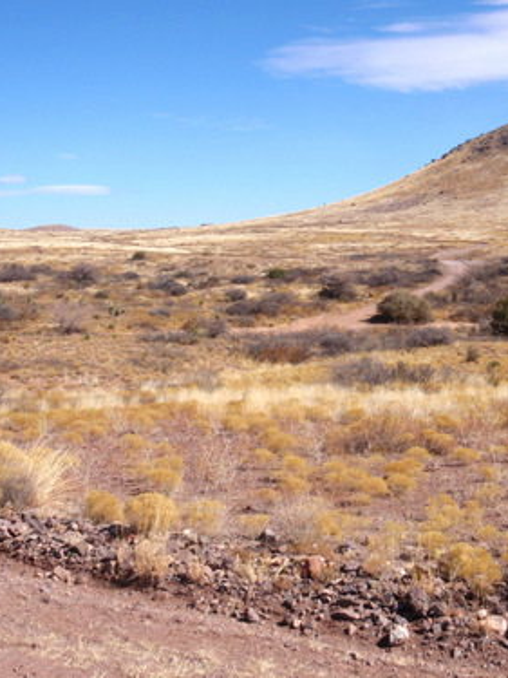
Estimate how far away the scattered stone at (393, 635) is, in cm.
456.6
